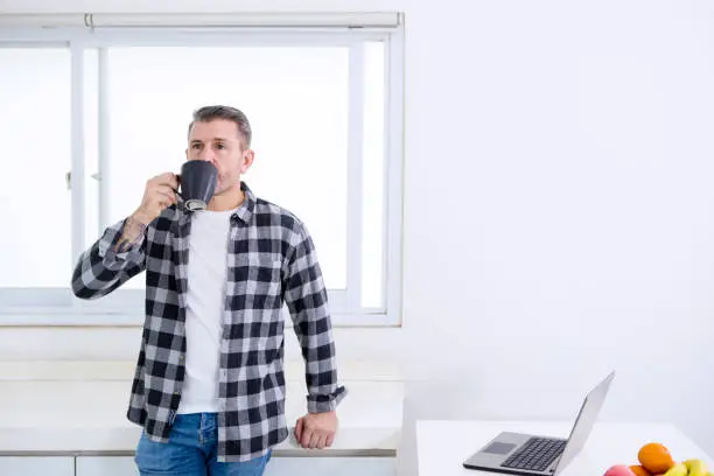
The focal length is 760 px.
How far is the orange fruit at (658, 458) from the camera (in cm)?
156.5
